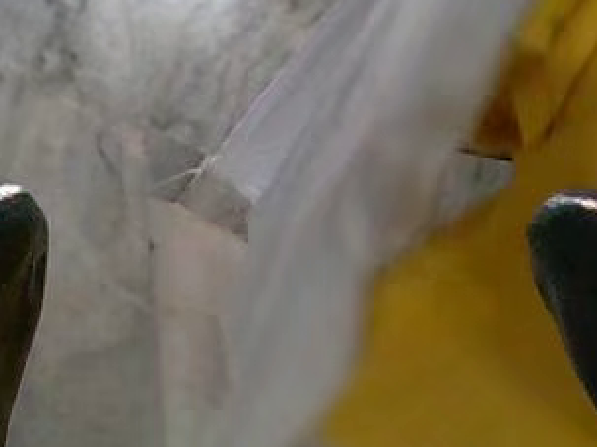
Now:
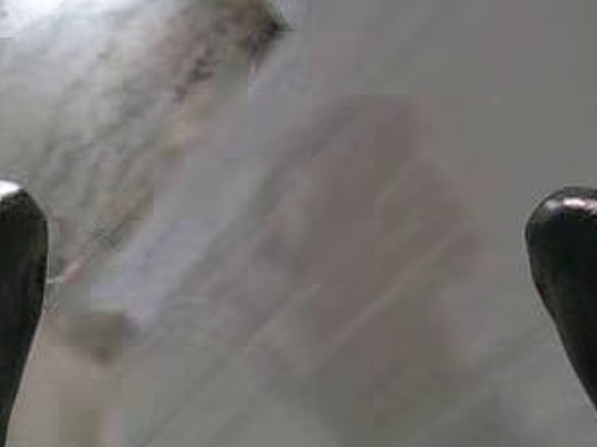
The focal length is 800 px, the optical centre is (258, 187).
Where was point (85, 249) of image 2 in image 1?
[220, 143]
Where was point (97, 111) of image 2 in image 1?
[219, 28]
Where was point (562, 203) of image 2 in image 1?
on the gripper
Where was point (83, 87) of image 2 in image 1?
[205, 9]
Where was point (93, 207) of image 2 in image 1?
[223, 109]
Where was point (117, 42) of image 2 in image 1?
out of view
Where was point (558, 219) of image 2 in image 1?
on the gripper
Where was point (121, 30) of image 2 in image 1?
out of view
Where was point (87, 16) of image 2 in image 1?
out of view
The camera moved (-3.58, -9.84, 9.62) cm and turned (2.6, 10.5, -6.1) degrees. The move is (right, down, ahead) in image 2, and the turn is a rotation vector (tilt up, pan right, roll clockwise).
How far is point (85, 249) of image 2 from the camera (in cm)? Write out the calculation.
Same point in image 1: (220, 143)
Lens distortion: small
With the camera's turn undone = (220, 143) rotated by (-2.6, -10.5, 6.1) degrees = (74, 167)
Shift in y = 167 - 249 = -82 px
Pixels from centre = 167 - 187 = -20 px
Depth = (focal length * move down - pixels from centre * move ahead) / shift = (800 * (-9.84) - (-20) * 9.62) / (-82) = (-7872 - (-192.4)) / (-82) = -7679.6 / (-82) = 93.7 cm
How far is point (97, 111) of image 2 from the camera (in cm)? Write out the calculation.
Same point in image 1: (219, 28)
Lens distortion: small
With the camera's turn undone = (219, 28) rotated by (-2.6, -10.5, 6.1) degrees = (86, 51)
Shift in y = 51 - 111 = -60 px
Pixels from centre = 51 - 187 = -136 px
Depth = (focal length * move down - pixels from centre * move ahead) / shift = (800 * (-9.84) - (-136) * 9.62) / (-60) = (-7872 - (-1308.32)) / (-60) = -6563.68 / (-60) = 109.4 cm
